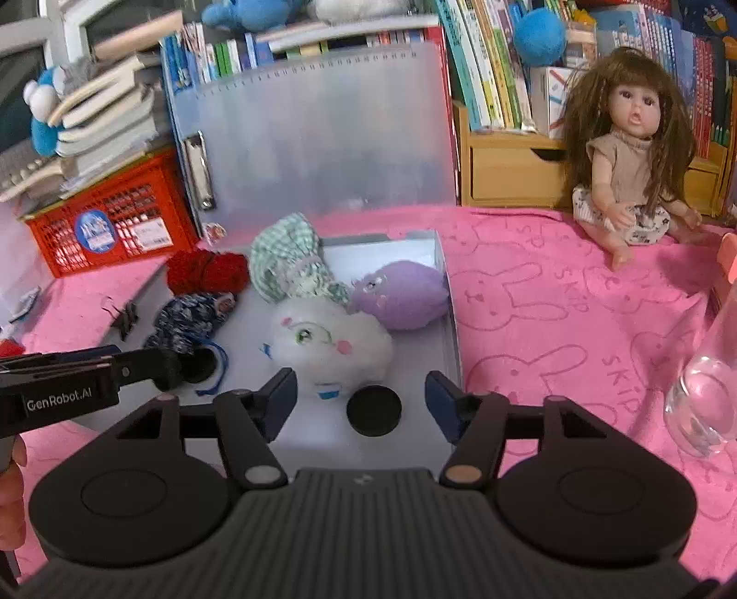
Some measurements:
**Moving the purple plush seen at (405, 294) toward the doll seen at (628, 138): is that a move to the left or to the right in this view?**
Right.

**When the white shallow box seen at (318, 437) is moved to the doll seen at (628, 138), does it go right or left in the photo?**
Right.

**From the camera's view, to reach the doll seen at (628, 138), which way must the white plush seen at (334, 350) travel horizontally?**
Right.

